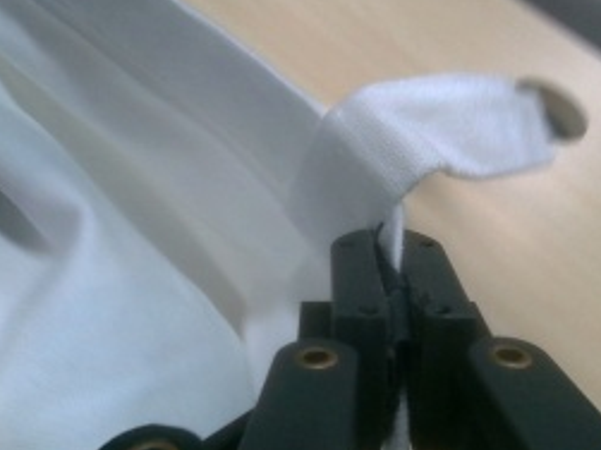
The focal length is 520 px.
**Question:** Estimate the true distance between the spot at [140, 101] and the spot at [417, 357].
**Answer:** 144 mm

**Question:** Is the spot at [520, 307] less than 320 mm from the camera?
**Answer:** yes

**Question:** I'm checking: the spot at [259, 266] further than 100 mm from the camera?
**Answer:** yes

**Question:** Compared with the spot at [123, 403], is the spot at [597, 13] closer to the camera?
**Answer:** no

**Question:** Under 390 mm from the camera, the spot at [140, 101]?
**Answer:** yes

**Question:** If you measured from the camera, how much farther would the spot at [221, 207] be than the spot at [417, 357]?
**Answer:** 97 mm

